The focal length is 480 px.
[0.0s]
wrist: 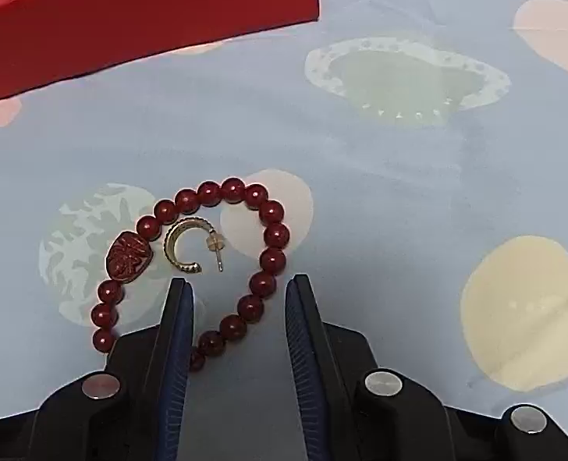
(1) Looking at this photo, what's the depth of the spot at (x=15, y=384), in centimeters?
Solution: about 13.9 centimetres
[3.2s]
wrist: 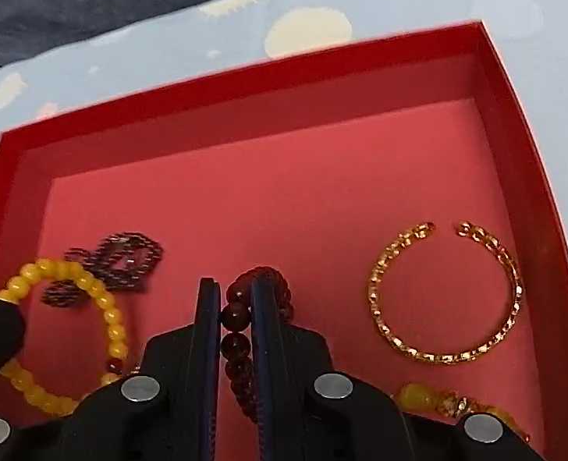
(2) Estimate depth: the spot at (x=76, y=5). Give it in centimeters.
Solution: about 67.9 centimetres
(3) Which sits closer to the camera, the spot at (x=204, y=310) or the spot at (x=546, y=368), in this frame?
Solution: the spot at (x=204, y=310)
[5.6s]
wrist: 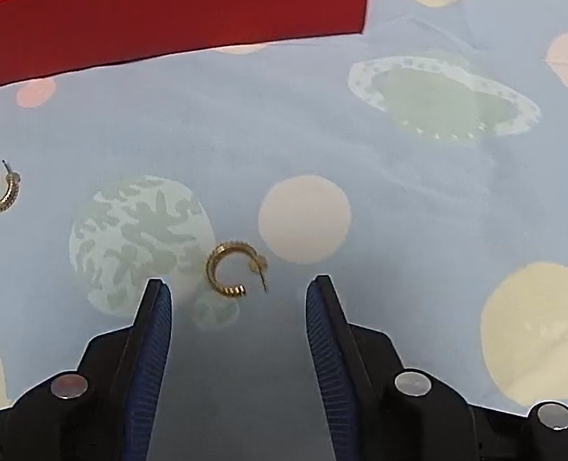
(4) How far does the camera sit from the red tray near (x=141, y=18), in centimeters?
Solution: about 16.1 centimetres
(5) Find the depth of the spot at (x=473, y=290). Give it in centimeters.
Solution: about 14.4 centimetres
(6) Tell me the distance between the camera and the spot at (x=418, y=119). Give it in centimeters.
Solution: about 16.5 centimetres
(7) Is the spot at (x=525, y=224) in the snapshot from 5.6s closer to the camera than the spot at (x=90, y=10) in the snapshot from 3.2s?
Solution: yes
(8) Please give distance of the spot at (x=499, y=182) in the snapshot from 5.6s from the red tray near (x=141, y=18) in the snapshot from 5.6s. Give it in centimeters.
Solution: about 14.2 centimetres
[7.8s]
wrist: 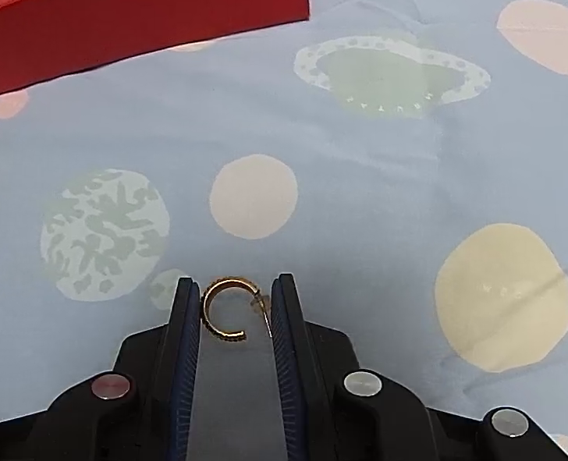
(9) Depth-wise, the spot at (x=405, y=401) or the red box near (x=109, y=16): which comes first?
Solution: the spot at (x=405, y=401)
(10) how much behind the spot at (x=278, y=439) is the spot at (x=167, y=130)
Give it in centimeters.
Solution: about 4.3 centimetres
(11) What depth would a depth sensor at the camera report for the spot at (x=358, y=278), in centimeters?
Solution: about 14.7 centimetres
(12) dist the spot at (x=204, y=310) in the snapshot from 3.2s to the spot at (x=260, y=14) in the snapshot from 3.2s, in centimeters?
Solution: about 23.0 centimetres
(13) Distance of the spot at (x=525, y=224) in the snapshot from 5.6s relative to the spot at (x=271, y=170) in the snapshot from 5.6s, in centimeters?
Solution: about 8.9 centimetres
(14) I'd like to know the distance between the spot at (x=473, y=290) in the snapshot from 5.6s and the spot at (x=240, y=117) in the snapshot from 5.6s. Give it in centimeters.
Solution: about 10.0 centimetres
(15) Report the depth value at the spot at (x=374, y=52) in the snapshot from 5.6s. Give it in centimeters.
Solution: about 17.7 centimetres
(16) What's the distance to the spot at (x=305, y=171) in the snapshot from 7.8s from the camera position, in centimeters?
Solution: about 16.2 centimetres
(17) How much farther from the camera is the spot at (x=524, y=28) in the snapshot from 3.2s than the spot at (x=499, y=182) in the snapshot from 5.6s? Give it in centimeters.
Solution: 6.7 centimetres
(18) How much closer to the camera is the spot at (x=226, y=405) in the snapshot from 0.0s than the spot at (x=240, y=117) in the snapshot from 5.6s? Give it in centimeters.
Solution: 3.9 centimetres
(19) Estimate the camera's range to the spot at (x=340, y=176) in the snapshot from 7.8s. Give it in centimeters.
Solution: about 16.0 centimetres
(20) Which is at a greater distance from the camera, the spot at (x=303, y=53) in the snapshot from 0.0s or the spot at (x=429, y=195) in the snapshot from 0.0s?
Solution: the spot at (x=303, y=53) in the snapshot from 0.0s
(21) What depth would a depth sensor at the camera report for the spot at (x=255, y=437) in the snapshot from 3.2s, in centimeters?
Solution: about 17.6 centimetres
